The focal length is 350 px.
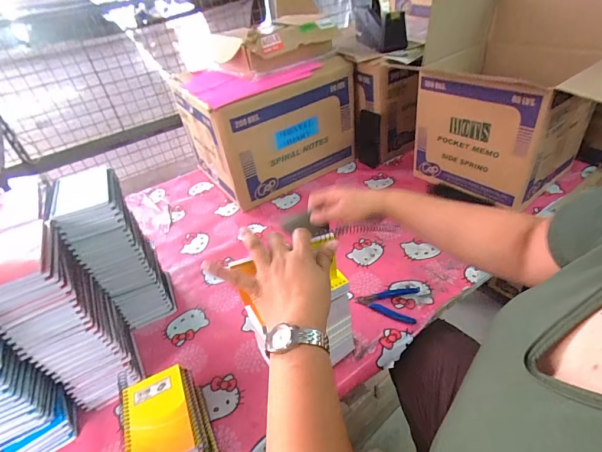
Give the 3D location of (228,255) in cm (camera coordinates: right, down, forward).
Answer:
(-17.2, 7.2, 85.2)

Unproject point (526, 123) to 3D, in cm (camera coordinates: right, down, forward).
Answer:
(45.1, -20.5, 68.5)

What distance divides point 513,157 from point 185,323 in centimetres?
77.3

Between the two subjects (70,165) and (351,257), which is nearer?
(351,257)

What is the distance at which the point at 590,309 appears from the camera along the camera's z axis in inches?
9.03

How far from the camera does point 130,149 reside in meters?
1.880

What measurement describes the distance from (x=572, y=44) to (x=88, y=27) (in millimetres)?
1865

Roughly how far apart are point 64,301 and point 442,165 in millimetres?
844

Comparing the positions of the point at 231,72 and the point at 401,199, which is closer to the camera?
the point at 401,199

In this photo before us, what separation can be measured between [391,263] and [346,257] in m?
0.100

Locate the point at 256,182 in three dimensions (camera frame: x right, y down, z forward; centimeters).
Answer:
(-11.8, -11.6, 95.8)

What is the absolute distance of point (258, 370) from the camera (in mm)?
599

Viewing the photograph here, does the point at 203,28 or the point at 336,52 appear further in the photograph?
the point at 203,28

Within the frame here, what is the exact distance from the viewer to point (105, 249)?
60.4 cm

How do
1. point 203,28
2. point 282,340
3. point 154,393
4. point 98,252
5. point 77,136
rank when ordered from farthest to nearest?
point 203,28 → point 77,136 → point 98,252 → point 154,393 → point 282,340

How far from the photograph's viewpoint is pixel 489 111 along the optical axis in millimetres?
739

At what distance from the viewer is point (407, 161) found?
3.494ft

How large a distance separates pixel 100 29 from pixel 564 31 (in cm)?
180.1

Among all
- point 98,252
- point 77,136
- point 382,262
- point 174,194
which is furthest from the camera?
point 77,136

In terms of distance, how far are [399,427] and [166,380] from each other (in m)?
0.922

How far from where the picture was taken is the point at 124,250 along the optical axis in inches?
24.46

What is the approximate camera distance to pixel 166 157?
198.7cm

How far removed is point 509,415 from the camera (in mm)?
207
